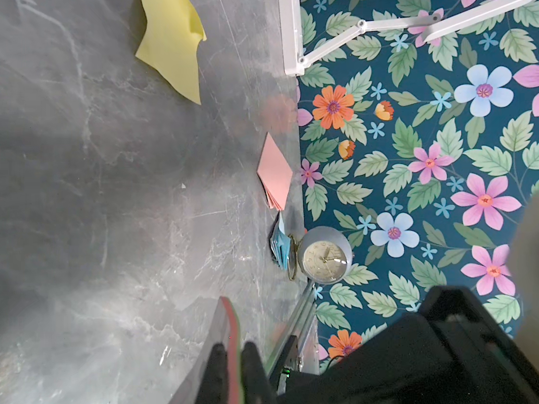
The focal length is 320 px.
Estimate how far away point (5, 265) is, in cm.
12.9
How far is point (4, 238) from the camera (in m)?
0.13
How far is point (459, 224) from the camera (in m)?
0.62
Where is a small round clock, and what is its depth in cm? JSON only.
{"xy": [324, 249], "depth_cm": 52.4}
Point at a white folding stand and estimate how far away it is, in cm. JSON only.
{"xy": [299, 60], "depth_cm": 57.3}
